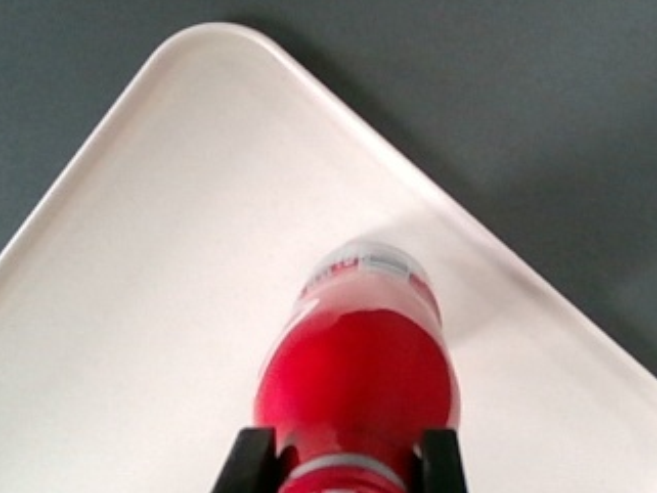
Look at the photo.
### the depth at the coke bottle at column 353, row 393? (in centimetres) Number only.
15.4

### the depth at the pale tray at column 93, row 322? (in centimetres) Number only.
33.5

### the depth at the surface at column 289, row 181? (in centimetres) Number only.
30.8

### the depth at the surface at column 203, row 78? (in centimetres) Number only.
30.6

